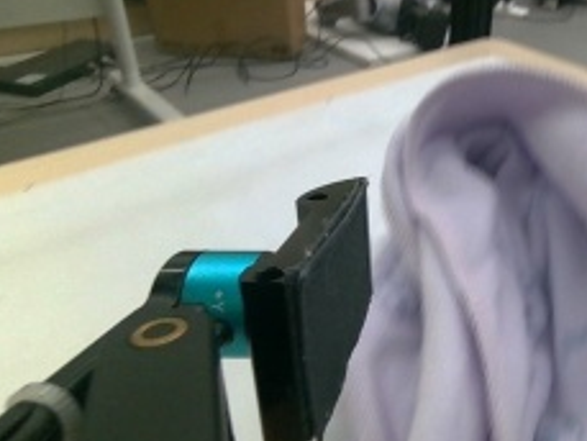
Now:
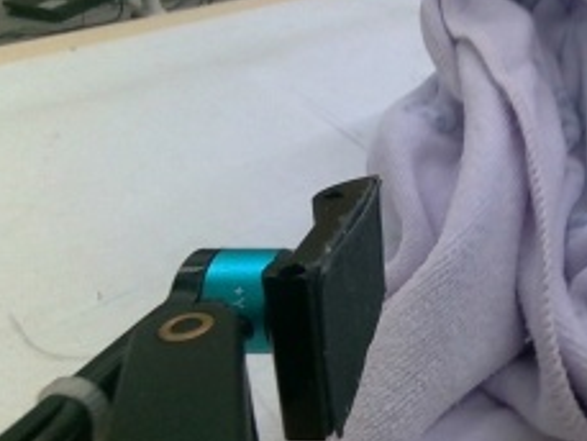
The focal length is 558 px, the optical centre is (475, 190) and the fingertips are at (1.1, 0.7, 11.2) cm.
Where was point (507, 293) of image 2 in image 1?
out of view
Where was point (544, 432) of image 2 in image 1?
out of view
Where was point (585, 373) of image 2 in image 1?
out of view
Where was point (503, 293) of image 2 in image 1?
out of view
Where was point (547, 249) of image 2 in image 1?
out of view
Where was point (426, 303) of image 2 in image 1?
out of view
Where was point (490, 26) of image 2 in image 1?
[452, 207]
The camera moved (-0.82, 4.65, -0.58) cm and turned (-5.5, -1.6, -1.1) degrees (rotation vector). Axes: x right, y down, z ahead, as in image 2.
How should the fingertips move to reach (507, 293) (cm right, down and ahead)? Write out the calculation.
In image 1: out of view, so can't triangulate
Depth ≈ 15.1 cm
Right of the camera = (x - centre x) · depth / focal length = (507 - 475) · 15.1 / 558 = 0.9 cm
Down from the camera = (y - centre y) · depth / focal length = (293 - 190) · 15.1 / 558 = 2.8 cm
From the fingertips = (right, down, depth) - fingertips = (0.9, 2.8, 15.1) - (1.1, 0.7, 11.2) = (-0.2, 2.1, 3.9) cm
Between the fingers? no
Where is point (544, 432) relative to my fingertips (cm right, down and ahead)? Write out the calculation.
In image 1: out of view, so can't triangulate
Depth ≈ 14.4 cm
Right of the camera = (x - centre x) · depth / focal length = (544 - 475) · 14.4 / 558 = 1.8 cm
Down from the camera = (y - centre y) · depth / focal length = (432 - 190) · 14.4 / 558 = 6.2 cm
From the fingertips = (right, down, depth) - fingertips = (1.8, 6.2, 14.4) - (1.1, 0.7, 11.2) = (0.7, 5.5, 3.2) cm
Between the fingers? no
